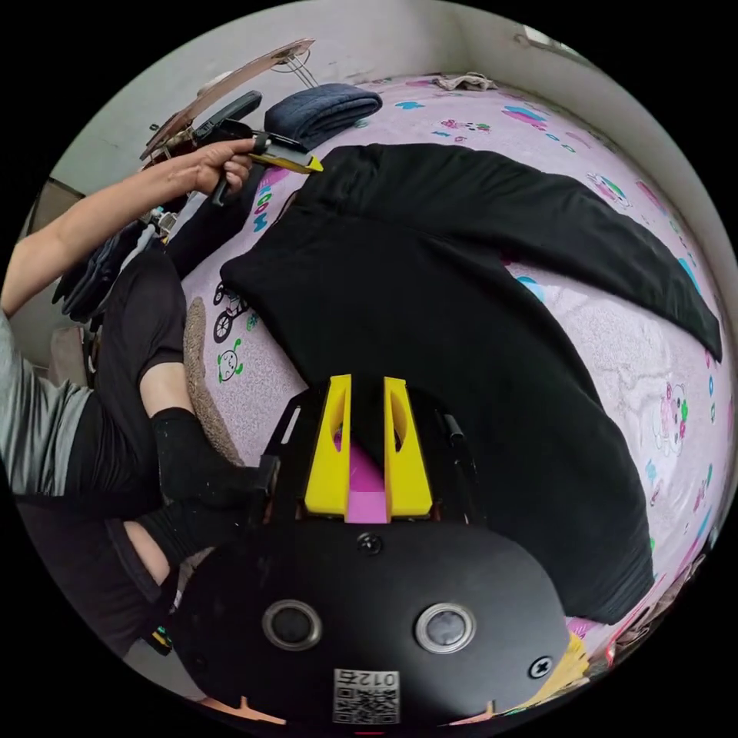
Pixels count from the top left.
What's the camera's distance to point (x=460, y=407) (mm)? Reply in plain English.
The z-distance from the camera to point (x=460, y=407) is 262 mm.

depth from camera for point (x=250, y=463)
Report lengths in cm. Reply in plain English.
In this image, the depth of point (x=250, y=463) is roughly 39.5 cm.

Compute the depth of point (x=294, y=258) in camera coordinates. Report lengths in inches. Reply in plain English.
In camera coordinates, point (x=294, y=258) has a depth of 16.9 in.

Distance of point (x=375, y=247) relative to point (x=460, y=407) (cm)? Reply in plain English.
The distance from point (x=460, y=407) to point (x=375, y=247) is 32.9 cm.

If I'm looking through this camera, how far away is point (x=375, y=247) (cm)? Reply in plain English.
Measured from the camera, point (x=375, y=247) is 37.7 cm away.

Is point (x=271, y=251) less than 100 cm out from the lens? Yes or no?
yes

